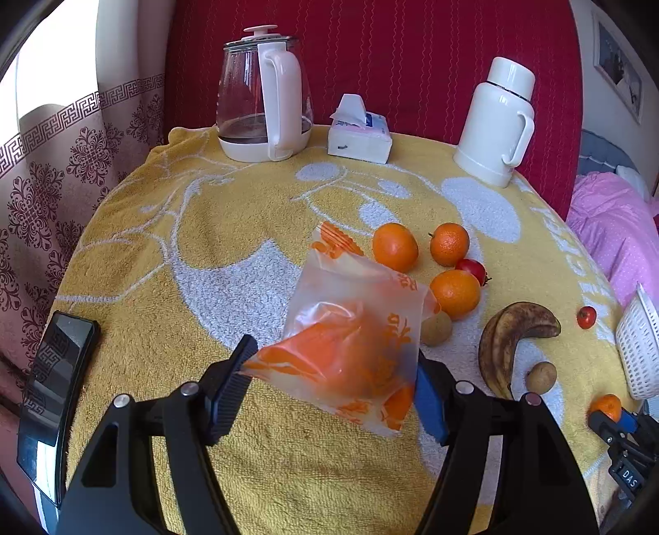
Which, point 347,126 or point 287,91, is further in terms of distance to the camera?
point 347,126

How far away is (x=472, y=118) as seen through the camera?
33.3cm

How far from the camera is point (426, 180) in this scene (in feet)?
1.07

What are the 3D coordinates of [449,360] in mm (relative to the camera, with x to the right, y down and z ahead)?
(87, 62, 155)

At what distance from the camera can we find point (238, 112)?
0.28 meters

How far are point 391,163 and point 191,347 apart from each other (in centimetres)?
35.2

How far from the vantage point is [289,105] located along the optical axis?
235 millimetres

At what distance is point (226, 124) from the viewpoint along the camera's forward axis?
29.4 centimetres

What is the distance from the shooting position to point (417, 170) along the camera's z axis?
34.4cm

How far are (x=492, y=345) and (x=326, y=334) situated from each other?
13.0 centimetres

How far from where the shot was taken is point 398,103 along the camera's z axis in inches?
25.02

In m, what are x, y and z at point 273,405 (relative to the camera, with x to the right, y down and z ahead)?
(-0.031, 0.077, 0.130)

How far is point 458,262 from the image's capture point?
199 millimetres

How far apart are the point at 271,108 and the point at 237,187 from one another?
0.10m

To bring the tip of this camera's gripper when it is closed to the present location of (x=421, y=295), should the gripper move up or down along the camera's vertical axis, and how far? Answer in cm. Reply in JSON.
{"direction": "up", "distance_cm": 2.5}

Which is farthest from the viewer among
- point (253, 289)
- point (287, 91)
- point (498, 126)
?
point (498, 126)

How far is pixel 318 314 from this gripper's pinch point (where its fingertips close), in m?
0.04

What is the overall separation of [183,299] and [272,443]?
12.0 cm

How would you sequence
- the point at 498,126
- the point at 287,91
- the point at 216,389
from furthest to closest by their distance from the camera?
the point at 498,126 > the point at 287,91 > the point at 216,389

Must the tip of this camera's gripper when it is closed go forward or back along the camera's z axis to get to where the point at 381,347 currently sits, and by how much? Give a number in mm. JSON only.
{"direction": "back", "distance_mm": 41}

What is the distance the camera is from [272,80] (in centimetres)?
22.0

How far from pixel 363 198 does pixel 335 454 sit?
0.24 m

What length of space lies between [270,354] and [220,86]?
0.35 metres

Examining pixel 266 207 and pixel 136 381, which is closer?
pixel 136 381

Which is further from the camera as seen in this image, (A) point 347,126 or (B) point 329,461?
(A) point 347,126

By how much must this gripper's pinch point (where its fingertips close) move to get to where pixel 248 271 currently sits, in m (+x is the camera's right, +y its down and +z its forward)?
(-0.062, -0.035, 0.064)

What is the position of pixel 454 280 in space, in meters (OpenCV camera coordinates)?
(0.091, 0.006, 0.165)
